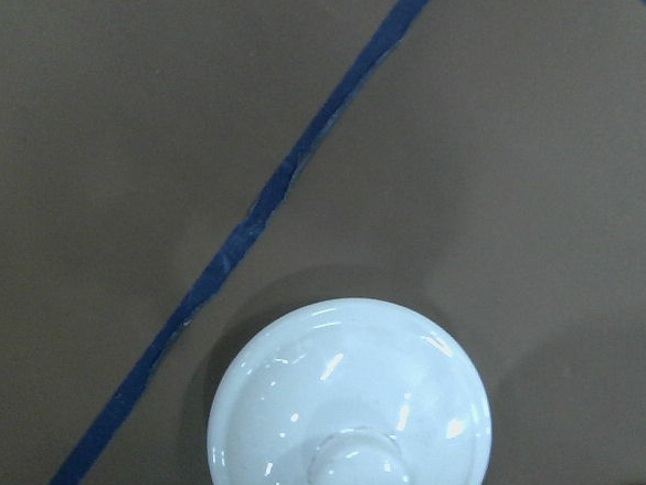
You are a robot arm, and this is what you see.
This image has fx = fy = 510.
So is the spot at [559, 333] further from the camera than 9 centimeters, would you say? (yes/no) yes
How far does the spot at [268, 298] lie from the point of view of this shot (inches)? about 7.9 inches
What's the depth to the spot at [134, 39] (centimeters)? about 19.8 centimeters
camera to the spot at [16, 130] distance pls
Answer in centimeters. about 19.6 centimeters
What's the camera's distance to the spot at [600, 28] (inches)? about 8.0 inches
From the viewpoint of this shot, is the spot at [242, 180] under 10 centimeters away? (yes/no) no
